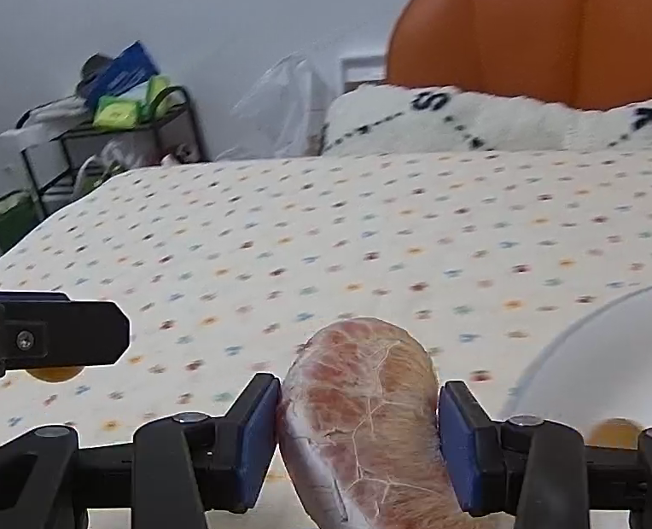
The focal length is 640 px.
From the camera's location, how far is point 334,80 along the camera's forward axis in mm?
1750

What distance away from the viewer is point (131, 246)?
1.486ft

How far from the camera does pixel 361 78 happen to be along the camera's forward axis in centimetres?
171.8

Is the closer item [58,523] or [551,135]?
[58,523]

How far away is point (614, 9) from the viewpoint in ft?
2.162

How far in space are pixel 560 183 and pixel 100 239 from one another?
344mm

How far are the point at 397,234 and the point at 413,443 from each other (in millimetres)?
284

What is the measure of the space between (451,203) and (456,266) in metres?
0.078

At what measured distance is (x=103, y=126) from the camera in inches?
72.53

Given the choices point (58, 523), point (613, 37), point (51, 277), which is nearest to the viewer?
point (58, 523)

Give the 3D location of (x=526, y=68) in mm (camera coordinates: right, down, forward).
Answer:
(256, -251, 762)

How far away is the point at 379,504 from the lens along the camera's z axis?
10.8 cm

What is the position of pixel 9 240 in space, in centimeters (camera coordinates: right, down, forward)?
(-112.8, -7.7, 207.5)

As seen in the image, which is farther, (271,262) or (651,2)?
(651,2)

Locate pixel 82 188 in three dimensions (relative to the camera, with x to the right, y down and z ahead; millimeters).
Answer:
(-753, -229, 1858)

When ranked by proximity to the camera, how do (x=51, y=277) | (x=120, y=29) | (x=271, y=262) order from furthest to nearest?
(x=120, y=29), (x=51, y=277), (x=271, y=262)

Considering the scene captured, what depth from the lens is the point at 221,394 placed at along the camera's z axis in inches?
11.71

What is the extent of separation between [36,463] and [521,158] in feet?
1.445

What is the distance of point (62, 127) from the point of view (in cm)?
193.6

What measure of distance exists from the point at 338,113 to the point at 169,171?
32.4cm

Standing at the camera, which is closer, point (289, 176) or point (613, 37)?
point (289, 176)

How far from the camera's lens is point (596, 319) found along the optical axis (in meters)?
0.229

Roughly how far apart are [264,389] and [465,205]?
1.018 ft
